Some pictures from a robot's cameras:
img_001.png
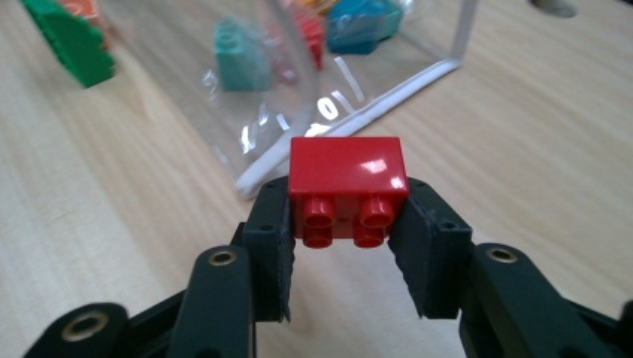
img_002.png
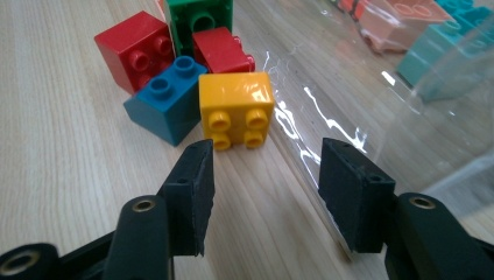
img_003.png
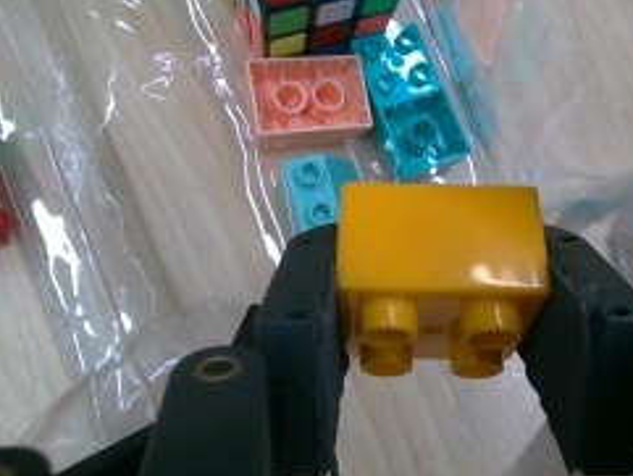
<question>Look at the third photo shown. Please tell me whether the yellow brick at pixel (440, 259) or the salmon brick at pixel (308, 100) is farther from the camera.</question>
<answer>salmon brick</answer>
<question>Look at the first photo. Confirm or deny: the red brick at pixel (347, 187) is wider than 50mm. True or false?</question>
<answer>False</answer>
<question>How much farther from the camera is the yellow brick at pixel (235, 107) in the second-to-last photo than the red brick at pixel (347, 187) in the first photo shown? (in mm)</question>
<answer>26</answer>
